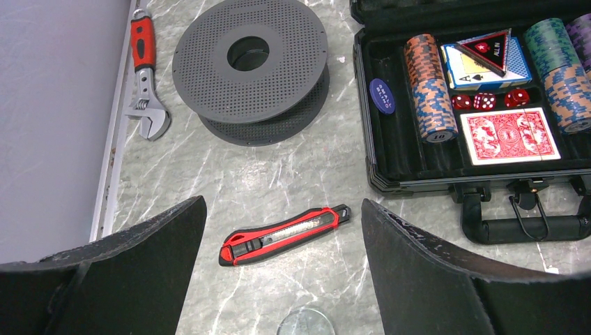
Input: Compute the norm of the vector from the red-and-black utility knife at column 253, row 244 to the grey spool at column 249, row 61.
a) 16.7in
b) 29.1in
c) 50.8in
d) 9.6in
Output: d
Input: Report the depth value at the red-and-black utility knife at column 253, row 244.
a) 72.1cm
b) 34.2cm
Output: b
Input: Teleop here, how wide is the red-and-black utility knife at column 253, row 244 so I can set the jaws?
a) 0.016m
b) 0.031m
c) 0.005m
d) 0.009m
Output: b
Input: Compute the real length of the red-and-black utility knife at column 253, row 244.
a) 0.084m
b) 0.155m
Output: b
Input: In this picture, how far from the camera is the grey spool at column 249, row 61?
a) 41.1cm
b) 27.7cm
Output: a
